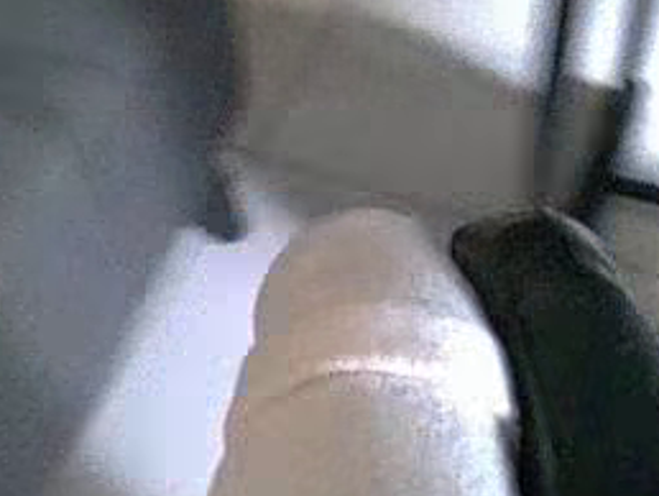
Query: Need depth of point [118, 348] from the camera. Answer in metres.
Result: 0.739 meters.
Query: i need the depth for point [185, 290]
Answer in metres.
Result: 0.882 meters.
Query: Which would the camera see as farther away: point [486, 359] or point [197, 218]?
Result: Point [197, 218].
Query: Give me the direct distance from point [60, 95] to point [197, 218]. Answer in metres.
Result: 0.299 meters.
